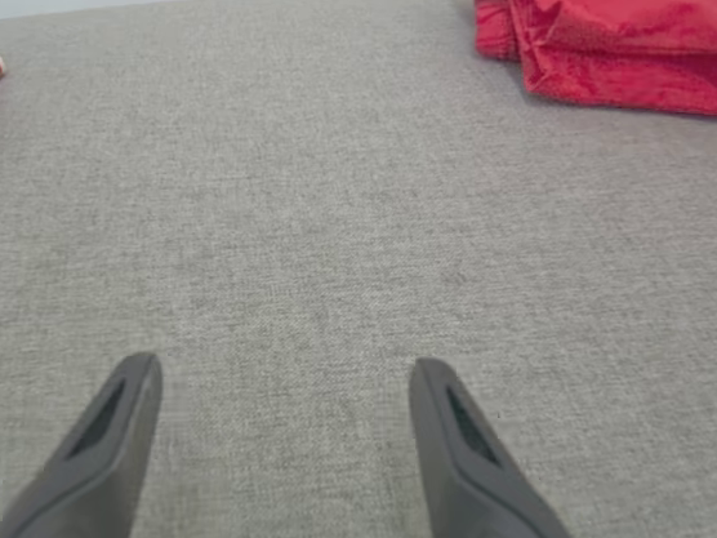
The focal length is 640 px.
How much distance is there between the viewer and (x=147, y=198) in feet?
0.65

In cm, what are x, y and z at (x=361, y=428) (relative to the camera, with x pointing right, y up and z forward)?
(0.1, -3.7, 14.3)

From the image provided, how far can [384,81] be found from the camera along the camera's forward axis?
26.6 cm

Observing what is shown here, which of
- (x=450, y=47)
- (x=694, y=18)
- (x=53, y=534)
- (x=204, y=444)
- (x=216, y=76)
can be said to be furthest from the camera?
(x=450, y=47)

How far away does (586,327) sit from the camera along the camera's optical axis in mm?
170

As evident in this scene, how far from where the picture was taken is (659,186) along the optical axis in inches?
8.51

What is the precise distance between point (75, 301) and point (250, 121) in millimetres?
103

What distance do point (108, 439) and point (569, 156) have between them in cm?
18.9

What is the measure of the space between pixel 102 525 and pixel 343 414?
76 mm

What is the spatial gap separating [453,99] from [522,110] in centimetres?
2.6

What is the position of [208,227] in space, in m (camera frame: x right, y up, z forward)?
(-0.045, 0.013, 0.189)

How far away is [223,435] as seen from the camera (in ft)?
0.46

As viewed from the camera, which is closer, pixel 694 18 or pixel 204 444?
pixel 204 444

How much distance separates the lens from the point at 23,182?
202 millimetres

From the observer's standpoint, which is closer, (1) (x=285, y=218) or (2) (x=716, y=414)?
(2) (x=716, y=414)

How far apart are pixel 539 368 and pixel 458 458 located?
7.9 centimetres

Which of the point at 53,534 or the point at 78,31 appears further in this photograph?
the point at 78,31

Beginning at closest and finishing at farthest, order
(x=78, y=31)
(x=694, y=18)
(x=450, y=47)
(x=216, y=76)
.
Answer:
(x=694, y=18)
(x=216, y=76)
(x=450, y=47)
(x=78, y=31)

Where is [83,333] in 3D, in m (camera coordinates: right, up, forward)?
(-0.071, -0.016, 0.156)

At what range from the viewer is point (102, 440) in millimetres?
82

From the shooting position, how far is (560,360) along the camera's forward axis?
16.1 cm

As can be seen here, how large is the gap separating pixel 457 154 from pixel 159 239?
104 millimetres

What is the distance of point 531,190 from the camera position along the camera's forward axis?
21.0 centimetres
